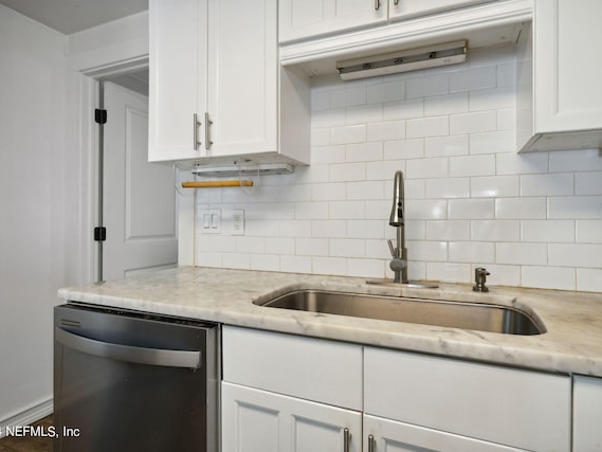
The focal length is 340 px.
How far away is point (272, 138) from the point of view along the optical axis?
134 cm

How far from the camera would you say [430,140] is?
1.41 m

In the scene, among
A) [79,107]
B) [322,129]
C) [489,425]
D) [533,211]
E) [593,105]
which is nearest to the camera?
[489,425]

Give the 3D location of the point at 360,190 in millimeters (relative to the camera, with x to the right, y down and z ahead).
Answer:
(268, -162, 1524)

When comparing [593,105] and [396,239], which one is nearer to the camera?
[593,105]

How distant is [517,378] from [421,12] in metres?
1.12

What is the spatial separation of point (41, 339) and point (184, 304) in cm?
177

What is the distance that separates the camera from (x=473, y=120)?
134cm

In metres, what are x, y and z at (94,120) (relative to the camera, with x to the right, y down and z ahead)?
(-1.42, -0.73, 2.33)

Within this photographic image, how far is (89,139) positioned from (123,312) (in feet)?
5.55

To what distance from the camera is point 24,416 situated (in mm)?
2033

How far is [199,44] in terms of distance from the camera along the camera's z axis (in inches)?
57.5

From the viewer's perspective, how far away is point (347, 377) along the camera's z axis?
0.83m

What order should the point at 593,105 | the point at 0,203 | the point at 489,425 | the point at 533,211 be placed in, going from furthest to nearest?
the point at 0,203, the point at 533,211, the point at 593,105, the point at 489,425

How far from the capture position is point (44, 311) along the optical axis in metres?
2.17

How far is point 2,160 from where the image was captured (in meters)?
1.93

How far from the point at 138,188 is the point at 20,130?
0.79 m

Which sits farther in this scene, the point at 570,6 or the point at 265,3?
the point at 265,3

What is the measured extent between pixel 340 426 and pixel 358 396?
0.29ft

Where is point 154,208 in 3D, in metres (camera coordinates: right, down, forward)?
(-1.19, -0.15, 2.77)

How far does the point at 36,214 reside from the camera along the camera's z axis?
2103mm

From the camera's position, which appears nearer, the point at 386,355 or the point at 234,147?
the point at 386,355

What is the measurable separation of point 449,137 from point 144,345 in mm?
1350
